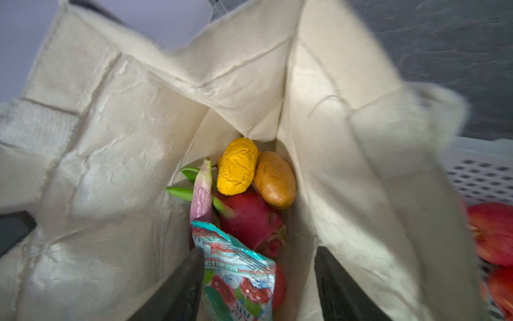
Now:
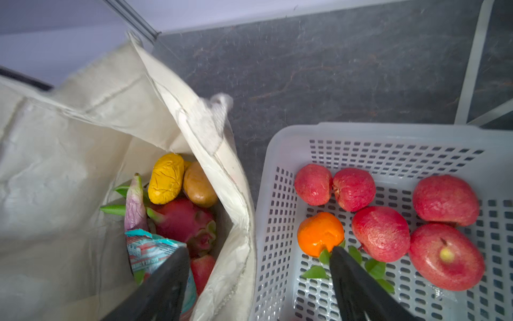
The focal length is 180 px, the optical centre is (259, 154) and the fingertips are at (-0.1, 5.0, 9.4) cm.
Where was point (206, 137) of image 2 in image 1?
[389, 151]
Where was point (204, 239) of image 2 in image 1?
[274, 245]
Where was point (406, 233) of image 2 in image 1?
out of view
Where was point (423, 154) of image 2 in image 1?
out of view
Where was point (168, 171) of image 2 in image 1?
[243, 161]
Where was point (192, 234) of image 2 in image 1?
[264, 239]
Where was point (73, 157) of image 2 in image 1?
[154, 134]
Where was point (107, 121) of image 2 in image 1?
[216, 100]
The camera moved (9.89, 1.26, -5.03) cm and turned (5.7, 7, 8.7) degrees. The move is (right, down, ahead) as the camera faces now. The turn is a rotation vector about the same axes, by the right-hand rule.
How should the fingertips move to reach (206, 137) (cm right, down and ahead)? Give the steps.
In image 1: (389, 151)
Lens distortion: small
With the camera's turn undone = (389, 151) rotated by (-5.7, -7, -8.7) degrees = (358, 152)
Disparity in x = 358 - 206 = 152 px
Pixels from centre = 358 - 259 = 99 px
Depth = (focal length * move right - pixels from centre * move ahead) / disparity = (180 * 9.89 - 99 * (-5.03)) / 152 = (1780.2 - (-497.97)) / 152 = 2278.17 / 152 = 15.0 cm
Right of the camera = (x - centre x) * depth / focal length = (206 - 259) * 15.0 / 180 = -4.4 cm
Down from the camera = (y - centre y) * depth / focal length = (137 - 154) * 15.0 / 180 = -1.4 cm
From the fingertips = (right, down, depth) - fingertips = (-4.4, -1.4, 15.0) - (-0.1, 5.0, 9.4) = (-4.3, -6.4, 5.6) cm
Between the fingers? no
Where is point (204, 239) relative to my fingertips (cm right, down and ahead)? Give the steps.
In image 1: (274, 245)
Lens distortion: small
With the camera's turn undone = (274, 245) rotated by (-5.7, -7, -8.7) degrees = (268, 266)
Disparity in x = 268 - 204 = 64 px
Pixels from centre = 268 - 259 = 9 px
Depth = (focal length * move right - pixels from centre * move ahead) / disparity = (180 * 9.89 - 9 * (-5.03)) / 64 = (1780.2 - (-45.27)) / 64 = 1825.47 / 64 = 28.5 cm
Right of the camera ~ -8.7 cm
Down from the camera ~ 12.6 cm
From the fingertips = (right, down, depth) - fingertips = (-8.7, 12.6, 28.5) - (-0.1, 5.0, 9.4) = (-8.6, 7.6, 19.1) cm
Between the fingers? no
